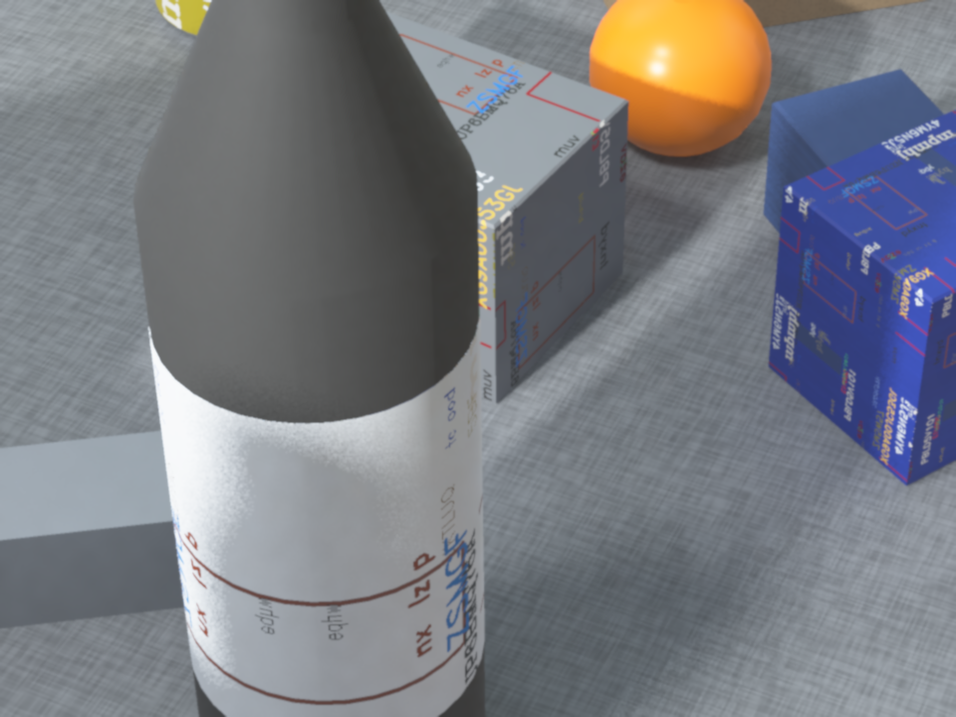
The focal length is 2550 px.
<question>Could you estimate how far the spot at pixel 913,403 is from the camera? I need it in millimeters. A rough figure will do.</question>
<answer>about 733 mm</answer>
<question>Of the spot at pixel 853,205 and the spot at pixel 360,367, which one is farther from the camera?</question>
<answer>the spot at pixel 853,205</answer>
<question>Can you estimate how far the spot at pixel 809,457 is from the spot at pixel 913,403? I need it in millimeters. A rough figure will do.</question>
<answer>about 44 mm</answer>
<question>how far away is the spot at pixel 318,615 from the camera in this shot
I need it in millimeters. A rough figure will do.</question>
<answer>about 598 mm</answer>
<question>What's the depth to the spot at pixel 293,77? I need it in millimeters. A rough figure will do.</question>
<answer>about 519 mm</answer>
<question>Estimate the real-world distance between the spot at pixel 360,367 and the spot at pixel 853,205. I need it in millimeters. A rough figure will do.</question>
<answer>about 237 mm</answer>
